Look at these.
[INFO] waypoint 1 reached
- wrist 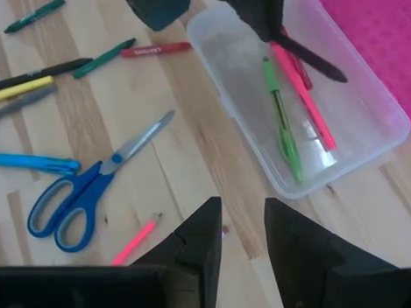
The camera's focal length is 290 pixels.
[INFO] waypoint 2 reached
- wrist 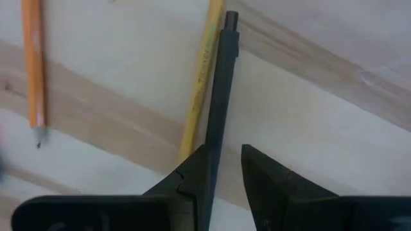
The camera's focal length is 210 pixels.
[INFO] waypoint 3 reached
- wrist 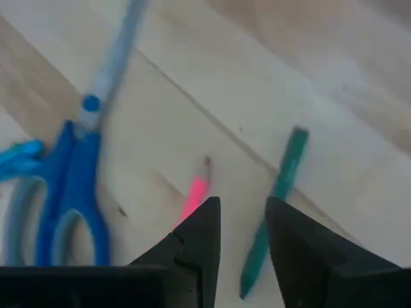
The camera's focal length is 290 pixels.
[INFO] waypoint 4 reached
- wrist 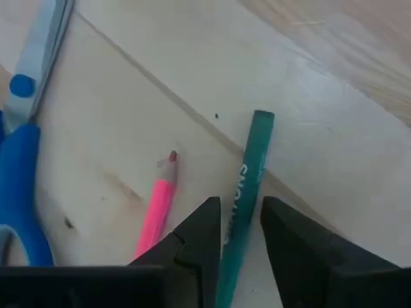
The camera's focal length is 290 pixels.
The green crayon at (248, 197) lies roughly 6 mm from the fingertips.
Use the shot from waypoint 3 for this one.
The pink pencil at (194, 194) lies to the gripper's left.
